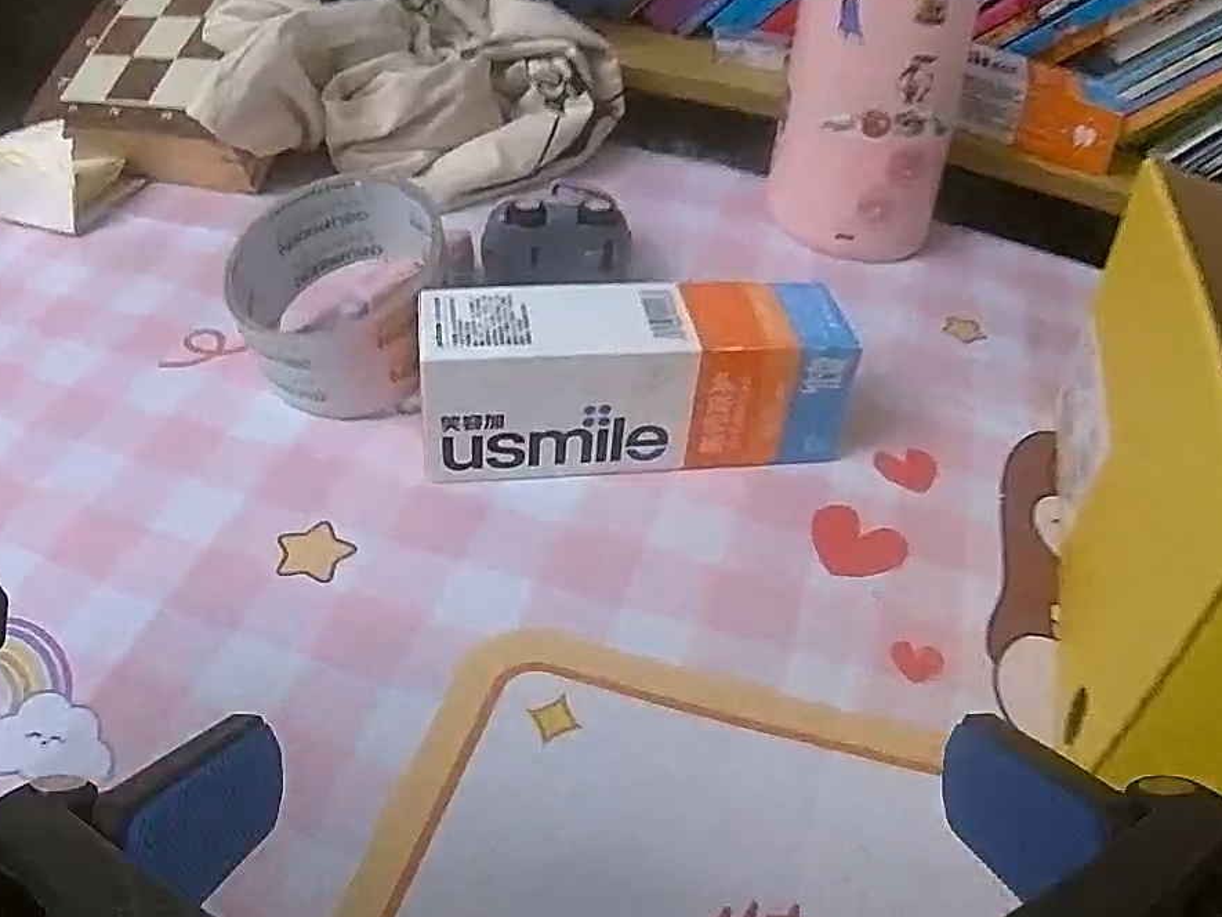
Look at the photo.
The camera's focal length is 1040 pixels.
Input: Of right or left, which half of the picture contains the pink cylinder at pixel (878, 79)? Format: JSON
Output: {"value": "right"}
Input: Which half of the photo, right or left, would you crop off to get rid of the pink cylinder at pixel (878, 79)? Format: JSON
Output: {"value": "right"}
